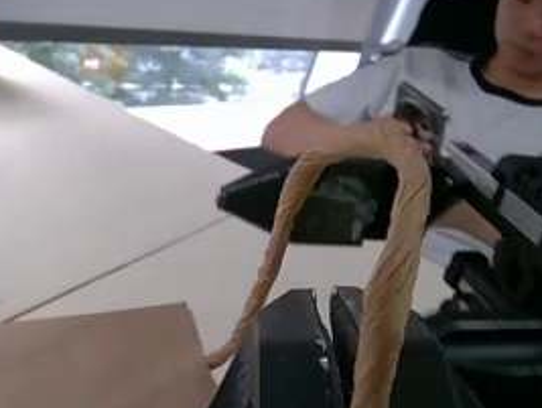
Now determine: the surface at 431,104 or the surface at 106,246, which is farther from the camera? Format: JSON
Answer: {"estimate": "surface at 431,104"}
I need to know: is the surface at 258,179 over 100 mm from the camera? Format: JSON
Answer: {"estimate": true}
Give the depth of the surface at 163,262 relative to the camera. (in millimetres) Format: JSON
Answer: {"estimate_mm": 528}
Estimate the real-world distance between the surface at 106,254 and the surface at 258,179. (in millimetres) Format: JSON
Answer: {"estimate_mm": 285}
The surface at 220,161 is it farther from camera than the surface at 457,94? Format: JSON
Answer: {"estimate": false}
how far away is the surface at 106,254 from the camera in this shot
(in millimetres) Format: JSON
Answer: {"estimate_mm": 510}
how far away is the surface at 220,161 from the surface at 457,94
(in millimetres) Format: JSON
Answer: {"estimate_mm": 508}
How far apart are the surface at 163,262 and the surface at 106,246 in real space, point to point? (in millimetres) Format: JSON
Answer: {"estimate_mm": 38}
